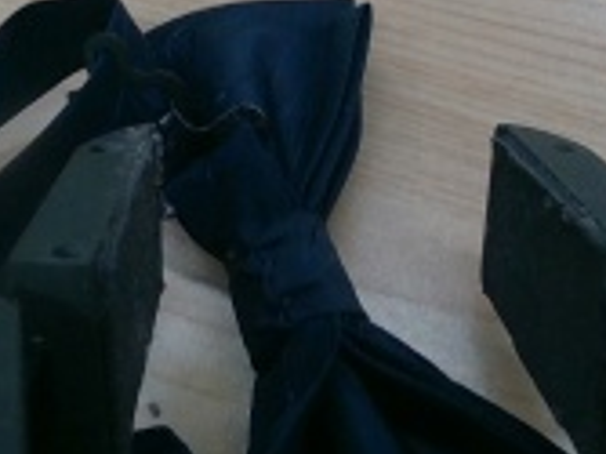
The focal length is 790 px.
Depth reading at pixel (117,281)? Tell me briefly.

2.9 inches, roughly.

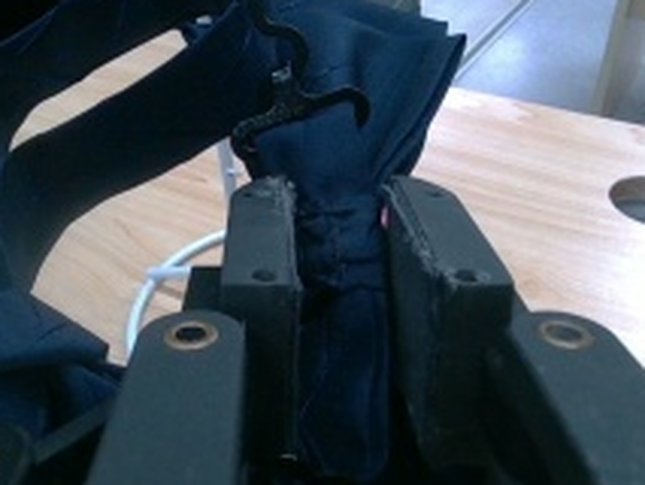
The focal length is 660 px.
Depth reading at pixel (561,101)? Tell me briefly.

68.5 inches, roughly.

